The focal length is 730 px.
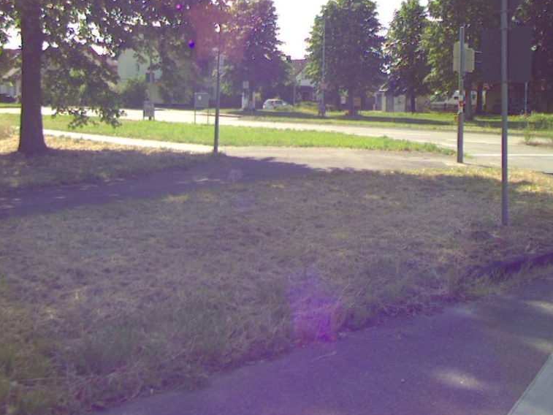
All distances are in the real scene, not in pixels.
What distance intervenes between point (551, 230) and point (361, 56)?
55.8 m

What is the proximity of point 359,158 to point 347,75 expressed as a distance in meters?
43.8

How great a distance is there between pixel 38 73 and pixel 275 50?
50635 mm

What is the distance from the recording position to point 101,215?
917cm

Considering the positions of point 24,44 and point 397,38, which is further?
point 397,38

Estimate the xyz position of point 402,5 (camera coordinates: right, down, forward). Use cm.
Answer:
(1296, -2004, 7443)

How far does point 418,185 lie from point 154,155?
8.69m

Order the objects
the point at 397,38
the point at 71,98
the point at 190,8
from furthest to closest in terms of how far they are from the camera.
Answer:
the point at 397,38 > the point at 71,98 > the point at 190,8

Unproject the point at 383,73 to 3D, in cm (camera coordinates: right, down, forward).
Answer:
(938, -1142, 6417)

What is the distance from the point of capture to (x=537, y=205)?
982 cm

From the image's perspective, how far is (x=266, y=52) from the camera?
6776 centimetres

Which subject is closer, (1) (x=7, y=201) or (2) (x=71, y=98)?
(1) (x=7, y=201)

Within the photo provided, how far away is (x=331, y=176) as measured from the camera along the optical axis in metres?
14.2

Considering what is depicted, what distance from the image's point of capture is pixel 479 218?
864cm

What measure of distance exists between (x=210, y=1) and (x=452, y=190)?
35.4 feet

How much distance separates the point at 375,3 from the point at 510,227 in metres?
56.7

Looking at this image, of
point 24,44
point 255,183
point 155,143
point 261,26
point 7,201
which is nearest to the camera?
point 7,201

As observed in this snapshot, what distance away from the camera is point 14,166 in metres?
17.3

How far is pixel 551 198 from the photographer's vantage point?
11.0m

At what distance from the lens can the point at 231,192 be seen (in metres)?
11.6

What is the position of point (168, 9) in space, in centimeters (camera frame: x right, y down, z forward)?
(-303, -532, 1963)

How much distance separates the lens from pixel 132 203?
33.7 feet

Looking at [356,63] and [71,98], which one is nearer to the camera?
[71,98]
